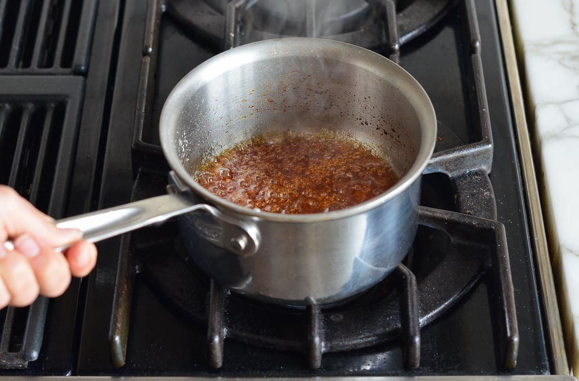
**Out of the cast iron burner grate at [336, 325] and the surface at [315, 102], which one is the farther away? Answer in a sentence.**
Between the cast iron burner grate at [336, 325] and the surface at [315, 102], the greater distance from the camera belongs to the surface at [315, 102].

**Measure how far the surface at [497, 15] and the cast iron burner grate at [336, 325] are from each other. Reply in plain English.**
Straight-line distance, the surface at [497, 15] to the cast iron burner grate at [336, 325]: 332 millimeters.

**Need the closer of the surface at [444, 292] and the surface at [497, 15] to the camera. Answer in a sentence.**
In the comparison between the surface at [444, 292] and the surface at [497, 15], the closer to the camera is the surface at [444, 292].

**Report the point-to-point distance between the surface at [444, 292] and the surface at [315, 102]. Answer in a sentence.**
The surface at [444, 292] and the surface at [315, 102] are 184 millimeters apart.

